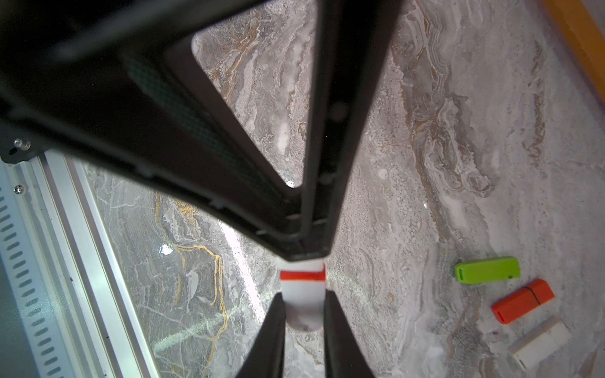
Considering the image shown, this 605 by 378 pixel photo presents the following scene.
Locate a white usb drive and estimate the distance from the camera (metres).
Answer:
[302, 287], 0.082 metres

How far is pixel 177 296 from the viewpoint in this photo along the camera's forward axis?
236mm

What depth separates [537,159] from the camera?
217 millimetres

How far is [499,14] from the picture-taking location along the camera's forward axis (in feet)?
0.74

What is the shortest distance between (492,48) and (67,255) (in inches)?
20.60

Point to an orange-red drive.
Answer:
(522,306)

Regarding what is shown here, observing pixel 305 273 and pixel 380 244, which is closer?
pixel 305 273

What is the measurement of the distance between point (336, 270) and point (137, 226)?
229mm

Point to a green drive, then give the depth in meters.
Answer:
(486,270), 0.208 meters

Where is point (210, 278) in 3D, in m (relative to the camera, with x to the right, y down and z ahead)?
(-0.101, 0.096, 0.234)

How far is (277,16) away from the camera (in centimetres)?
24.2

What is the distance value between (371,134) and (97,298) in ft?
1.17

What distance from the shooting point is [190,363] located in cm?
23.1

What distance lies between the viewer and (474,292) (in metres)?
0.22

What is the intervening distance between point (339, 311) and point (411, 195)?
18.0 cm

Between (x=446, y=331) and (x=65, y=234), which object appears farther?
(x=65, y=234)

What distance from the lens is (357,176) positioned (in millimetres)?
228

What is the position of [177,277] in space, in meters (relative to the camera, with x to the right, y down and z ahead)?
(-0.140, 0.095, 0.237)

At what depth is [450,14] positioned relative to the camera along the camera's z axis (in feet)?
0.75

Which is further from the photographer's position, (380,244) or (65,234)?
(65,234)
